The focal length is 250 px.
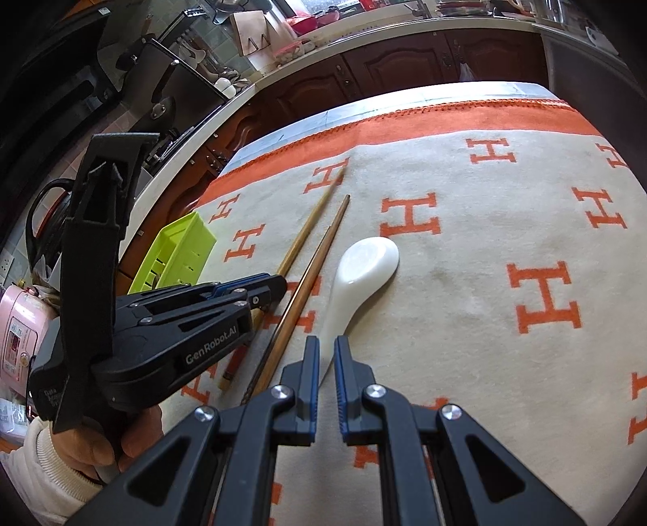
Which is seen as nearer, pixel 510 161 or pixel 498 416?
pixel 498 416

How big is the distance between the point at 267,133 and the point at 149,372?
94.7cm

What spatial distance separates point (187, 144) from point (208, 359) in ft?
2.047

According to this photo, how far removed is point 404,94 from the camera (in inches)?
12.32

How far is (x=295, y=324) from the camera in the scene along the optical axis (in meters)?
0.172

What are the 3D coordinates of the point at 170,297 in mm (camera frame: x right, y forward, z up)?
(-102, 141, -12)

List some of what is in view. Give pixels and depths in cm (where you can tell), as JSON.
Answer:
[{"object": "spoon", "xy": [364, 263], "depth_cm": 15.3}, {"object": "white sleeve", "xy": [49, 465]}, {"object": "pink appliance", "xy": [18, 336]}]

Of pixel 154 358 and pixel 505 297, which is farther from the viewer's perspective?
pixel 505 297

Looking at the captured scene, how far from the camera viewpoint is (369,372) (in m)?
0.093

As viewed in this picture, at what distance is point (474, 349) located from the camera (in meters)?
0.110

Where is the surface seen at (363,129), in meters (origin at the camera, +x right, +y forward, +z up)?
(0.050, 0.273, 0.191)

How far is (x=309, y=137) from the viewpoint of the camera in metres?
0.332

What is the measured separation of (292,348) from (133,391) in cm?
11.1

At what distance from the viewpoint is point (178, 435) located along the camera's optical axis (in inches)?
2.04

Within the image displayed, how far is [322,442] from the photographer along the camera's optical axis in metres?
0.119

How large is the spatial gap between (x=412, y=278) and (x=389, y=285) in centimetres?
1.6

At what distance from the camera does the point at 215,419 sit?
6.3 cm
